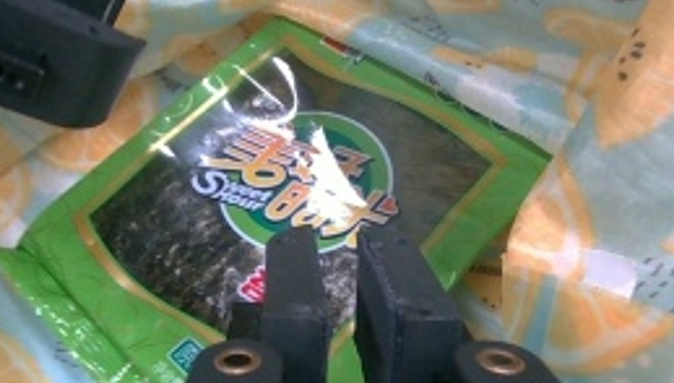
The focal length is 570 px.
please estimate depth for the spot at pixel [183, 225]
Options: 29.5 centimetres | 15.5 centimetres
15.5 centimetres

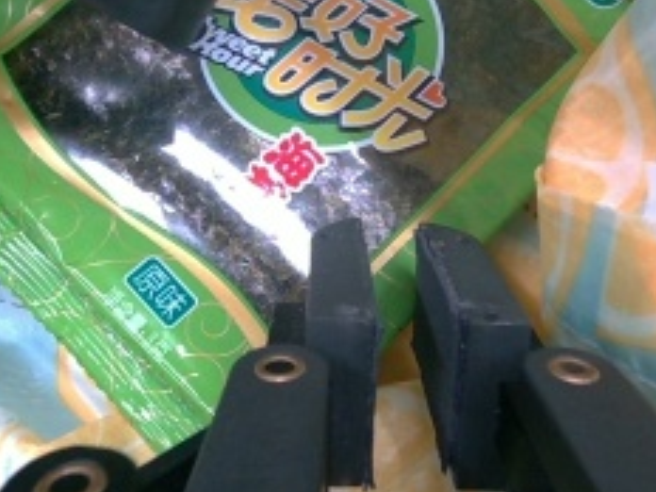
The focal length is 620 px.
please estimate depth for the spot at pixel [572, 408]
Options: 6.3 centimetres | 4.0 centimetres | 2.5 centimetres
6.3 centimetres

